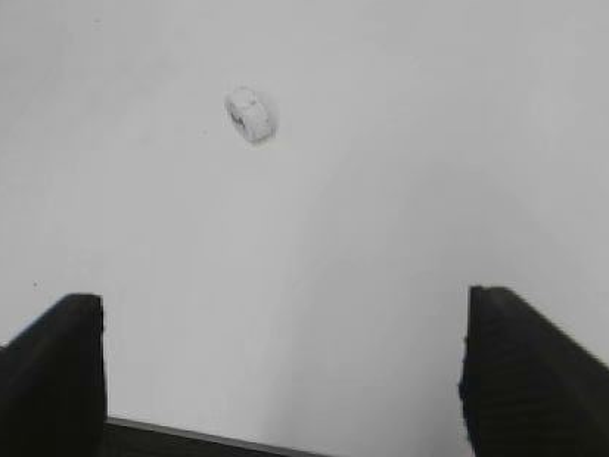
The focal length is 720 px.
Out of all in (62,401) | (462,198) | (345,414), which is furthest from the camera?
(462,198)

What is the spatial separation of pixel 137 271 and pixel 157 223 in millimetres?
27

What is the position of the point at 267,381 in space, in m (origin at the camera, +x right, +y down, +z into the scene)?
(-0.016, 0.067, 0.324)

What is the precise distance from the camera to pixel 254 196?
36.5 centimetres

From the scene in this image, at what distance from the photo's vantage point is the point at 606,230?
0.355 metres

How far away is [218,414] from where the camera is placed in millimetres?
318

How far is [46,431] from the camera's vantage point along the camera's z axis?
9.4 centimetres

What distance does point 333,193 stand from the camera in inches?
14.38

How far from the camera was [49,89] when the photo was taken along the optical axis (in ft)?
1.290

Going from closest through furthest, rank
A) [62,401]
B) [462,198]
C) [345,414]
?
[62,401]
[345,414]
[462,198]

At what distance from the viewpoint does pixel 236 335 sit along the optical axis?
33.3cm

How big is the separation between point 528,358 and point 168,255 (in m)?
0.274

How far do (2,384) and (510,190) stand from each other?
12.28 inches

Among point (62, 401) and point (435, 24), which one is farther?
point (435, 24)

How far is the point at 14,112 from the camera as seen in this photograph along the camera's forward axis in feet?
1.269

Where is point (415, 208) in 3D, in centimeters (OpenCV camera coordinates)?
(5.5, -1.0, 36.1)

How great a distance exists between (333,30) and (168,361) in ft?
0.681

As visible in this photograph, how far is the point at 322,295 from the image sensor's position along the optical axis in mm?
341

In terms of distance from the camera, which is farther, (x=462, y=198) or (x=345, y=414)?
(x=462, y=198)

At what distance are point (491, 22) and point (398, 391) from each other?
22.0 cm

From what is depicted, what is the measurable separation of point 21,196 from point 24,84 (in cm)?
7.0

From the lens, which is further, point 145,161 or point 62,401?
point 145,161

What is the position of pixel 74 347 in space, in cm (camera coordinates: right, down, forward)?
(-3.2, 1.7, 10.3)
